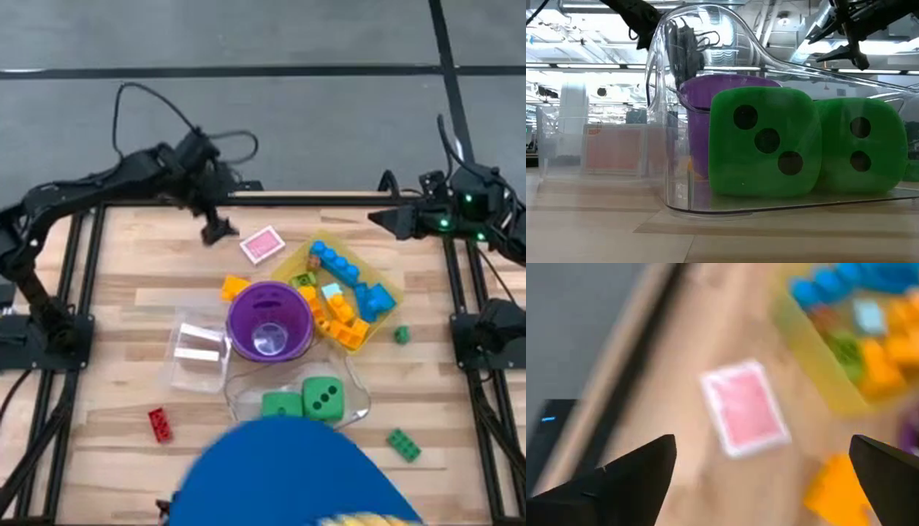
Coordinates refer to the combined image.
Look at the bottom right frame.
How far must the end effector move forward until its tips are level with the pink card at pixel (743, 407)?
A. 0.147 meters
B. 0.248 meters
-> A. 0.147 meters
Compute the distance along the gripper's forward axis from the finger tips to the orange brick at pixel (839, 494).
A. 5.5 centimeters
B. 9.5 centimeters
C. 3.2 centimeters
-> B. 9.5 centimeters
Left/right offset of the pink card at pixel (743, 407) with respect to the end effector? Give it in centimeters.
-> Left: 1.0 centimeters
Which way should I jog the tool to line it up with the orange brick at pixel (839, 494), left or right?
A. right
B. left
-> A. right
